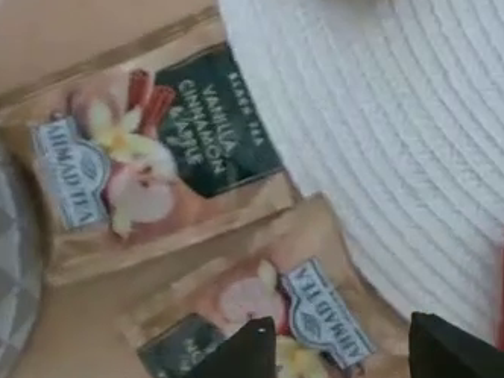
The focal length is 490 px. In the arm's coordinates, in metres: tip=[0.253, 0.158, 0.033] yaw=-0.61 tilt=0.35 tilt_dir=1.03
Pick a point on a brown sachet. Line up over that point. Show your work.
Brown sachet: pixel (316, 355)
Spot straight below the gripper: (331, 310)
Offset right in the picture ~ -0.005 m
Offset up in the picture ~ -0.014 m
Picture right, in the arm's axes = (cos(yaw), sin(yaw)) = (cos(-0.61), sin(-0.61)) = (0.820, -0.573)
Picture up, in the arm's axes = (-sin(yaw), cos(yaw)) = (0.573, 0.820)
Move = offset right * picture right + offset up * picture up = -0.005 * (0.820, -0.573) + (-0.014) * (0.573, 0.820) = (-0.012, -0.009) m
New position = tip + move = (0.253, 0.158) + (-0.012, -0.009) = (0.241, 0.149) m
Distance to move = sqrt((-0.012)**2 + (-0.009)**2) = 0.015 m
Lined up to begin with (within 0.02 m)? 0.015 < 0.02, so yes
